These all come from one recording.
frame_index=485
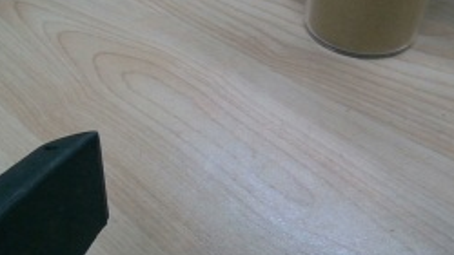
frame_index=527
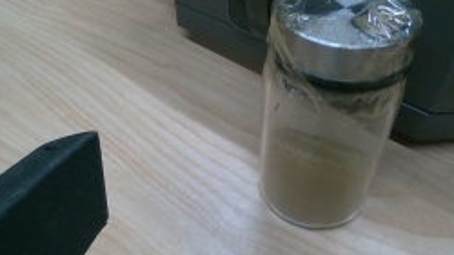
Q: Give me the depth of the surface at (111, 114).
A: ~22.2 centimeters.
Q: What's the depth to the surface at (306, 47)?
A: ~11.6 centimeters.
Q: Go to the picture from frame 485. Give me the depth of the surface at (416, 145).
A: ~12.6 centimeters.
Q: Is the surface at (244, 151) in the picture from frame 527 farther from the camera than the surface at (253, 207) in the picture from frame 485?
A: Yes.
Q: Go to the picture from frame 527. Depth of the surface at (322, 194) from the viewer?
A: ~15.2 centimeters.
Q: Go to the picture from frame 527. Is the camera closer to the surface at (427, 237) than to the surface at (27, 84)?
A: Yes.
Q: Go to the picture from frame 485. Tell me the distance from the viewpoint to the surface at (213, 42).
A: ~16.8 centimeters.
